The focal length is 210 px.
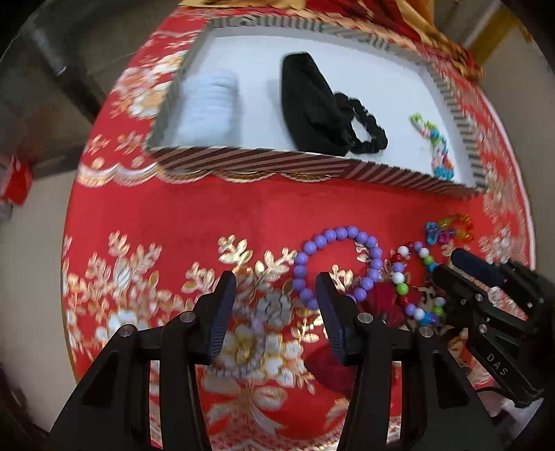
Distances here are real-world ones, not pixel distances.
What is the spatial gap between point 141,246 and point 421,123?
1.008 ft

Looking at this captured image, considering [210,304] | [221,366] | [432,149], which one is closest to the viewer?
[210,304]

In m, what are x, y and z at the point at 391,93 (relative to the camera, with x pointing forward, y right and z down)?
(0.196, 0.144, -0.165)

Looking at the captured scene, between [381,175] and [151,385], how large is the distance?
0.26m

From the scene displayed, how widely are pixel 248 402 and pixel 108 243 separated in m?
0.18

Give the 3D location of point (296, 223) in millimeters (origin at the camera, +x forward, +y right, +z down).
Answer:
(158, 16, -3)

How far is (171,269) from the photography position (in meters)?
0.14

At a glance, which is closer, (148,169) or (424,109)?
(148,169)

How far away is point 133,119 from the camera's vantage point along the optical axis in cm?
16.8

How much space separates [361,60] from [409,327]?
31.1 cm

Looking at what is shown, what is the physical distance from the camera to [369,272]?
14.3cm

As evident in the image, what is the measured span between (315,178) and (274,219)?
48 mm

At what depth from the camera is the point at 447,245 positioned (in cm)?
16.5

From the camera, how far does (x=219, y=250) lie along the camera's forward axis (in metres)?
0.15

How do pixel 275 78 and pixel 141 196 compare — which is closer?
pixel 141 196

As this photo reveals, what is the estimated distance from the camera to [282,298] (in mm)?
147

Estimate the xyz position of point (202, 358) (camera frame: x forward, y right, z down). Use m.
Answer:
(0.064, -0.026, 0.048)

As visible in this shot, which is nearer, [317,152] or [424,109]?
[317,152]

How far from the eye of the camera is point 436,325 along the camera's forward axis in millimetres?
120

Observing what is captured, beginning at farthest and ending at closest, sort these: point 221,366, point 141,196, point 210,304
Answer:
point 141,196, point 221,366, point 210,304

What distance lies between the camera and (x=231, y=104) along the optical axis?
0.14 meters

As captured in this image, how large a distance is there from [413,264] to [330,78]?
0.692 feet

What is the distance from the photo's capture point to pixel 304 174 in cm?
16.6
